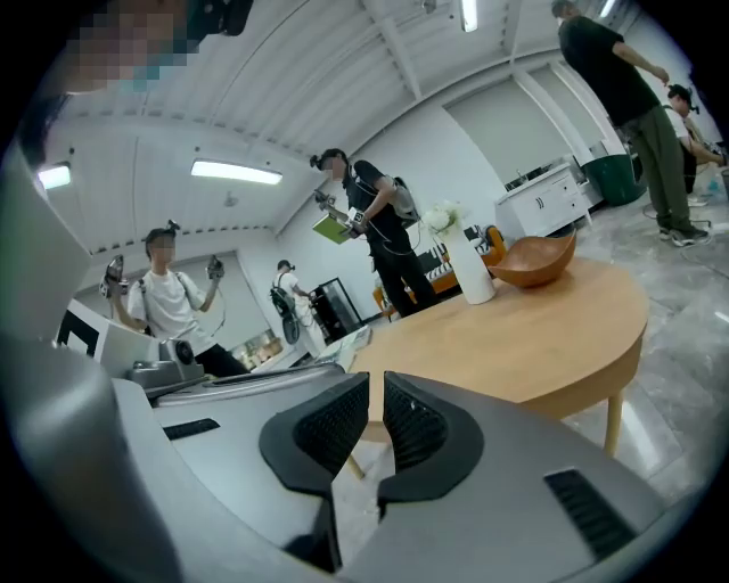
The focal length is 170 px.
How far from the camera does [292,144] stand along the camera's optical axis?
5.889 feet

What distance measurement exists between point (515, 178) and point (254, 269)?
465.7 centimetres

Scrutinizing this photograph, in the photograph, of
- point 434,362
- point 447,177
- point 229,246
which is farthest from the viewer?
point 229,246

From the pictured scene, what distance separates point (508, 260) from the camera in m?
0.41

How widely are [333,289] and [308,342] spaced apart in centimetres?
99.2

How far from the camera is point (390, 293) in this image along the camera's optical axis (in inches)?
51.35

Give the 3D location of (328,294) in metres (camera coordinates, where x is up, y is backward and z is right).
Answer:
(-0.047, -2.854, -0.746)

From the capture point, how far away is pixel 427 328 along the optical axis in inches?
19.18

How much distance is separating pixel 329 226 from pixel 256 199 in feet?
8.45

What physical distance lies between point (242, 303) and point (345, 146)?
3.30 meters

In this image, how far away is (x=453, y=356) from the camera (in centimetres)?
30.1

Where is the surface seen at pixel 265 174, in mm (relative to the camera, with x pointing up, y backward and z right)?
(1456, -1691, -1328)

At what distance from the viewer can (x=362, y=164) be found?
98.3 centimetres

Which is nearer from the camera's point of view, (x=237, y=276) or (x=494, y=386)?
(x=494, y=386)

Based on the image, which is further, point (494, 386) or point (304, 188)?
point (304, 188)

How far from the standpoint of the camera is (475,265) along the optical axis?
418 mm

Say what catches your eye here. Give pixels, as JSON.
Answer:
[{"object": "tabletop", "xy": [535, 331]}]

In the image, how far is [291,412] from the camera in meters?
0.07
